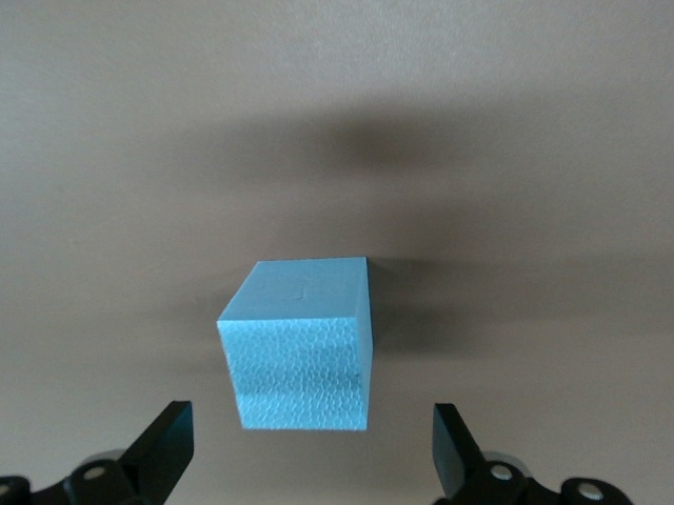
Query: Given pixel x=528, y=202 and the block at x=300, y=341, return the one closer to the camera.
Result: The block at x=300, y=341
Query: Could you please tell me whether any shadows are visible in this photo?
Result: Yes, there are shadows.
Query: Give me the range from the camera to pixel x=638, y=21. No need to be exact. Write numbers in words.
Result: One hundred sixty-three millimetres
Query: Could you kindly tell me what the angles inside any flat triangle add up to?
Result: The interior angles of a flat triangle add up to 180 degrees.
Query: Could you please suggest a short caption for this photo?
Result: Foam block before a gripper
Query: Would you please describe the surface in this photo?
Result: It is a plain, smooth-looking surface in a greyish-beige tone.
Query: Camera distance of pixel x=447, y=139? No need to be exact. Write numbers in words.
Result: One hundred ninety-one millimetres
